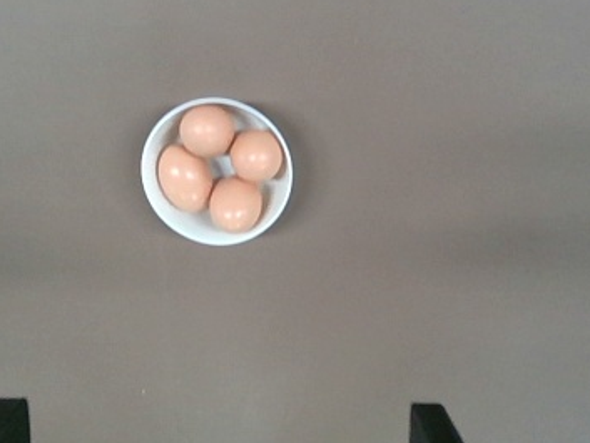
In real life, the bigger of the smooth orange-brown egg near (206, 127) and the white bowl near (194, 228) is the white bowl.
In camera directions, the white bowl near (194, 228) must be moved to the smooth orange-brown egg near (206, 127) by 1.3 cm to the right, 7.9 cm up and 3.9 cm back.
